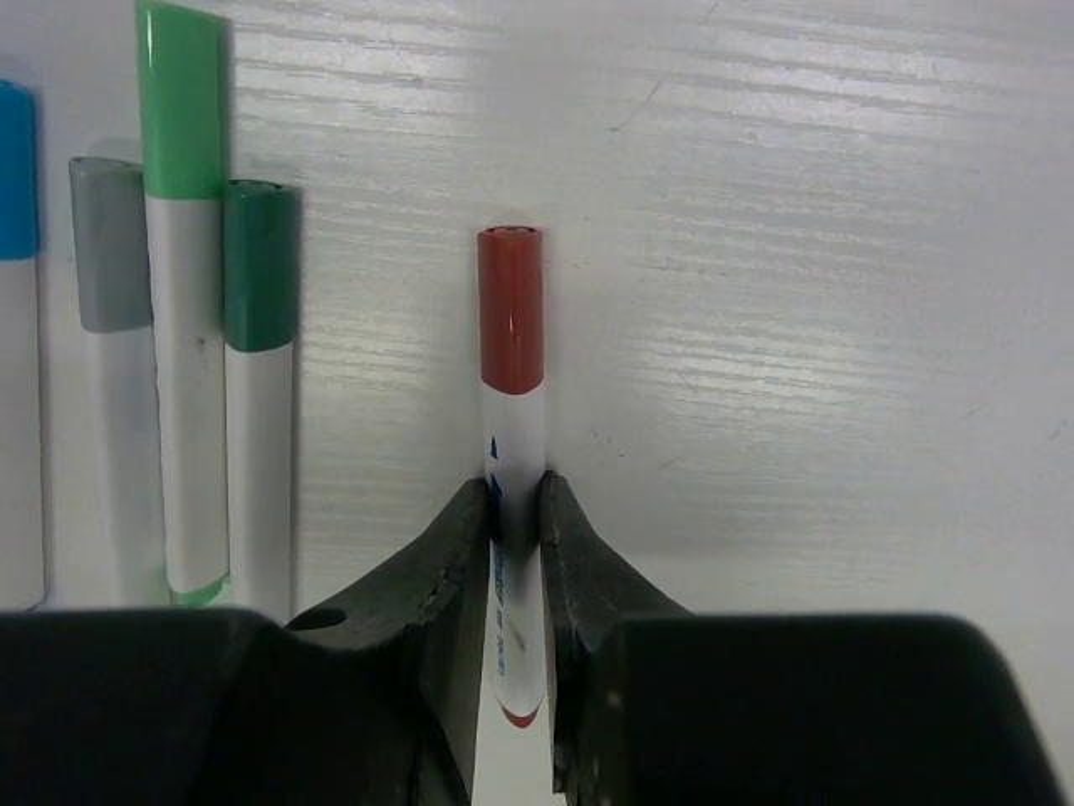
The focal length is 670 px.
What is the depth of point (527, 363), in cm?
12.8
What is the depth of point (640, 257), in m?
0.13
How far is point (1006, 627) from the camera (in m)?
0.17
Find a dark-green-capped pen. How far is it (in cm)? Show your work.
Location: (259, 209)
Endpoints: (227, 400), (291, 400)
Apparent size = 291 - 227 = 64 px
Actual size ≈ 1.2 cm
Depth = focal length · actual size / apparent size = 670 · 1.2 / 64 = 12.6 cm
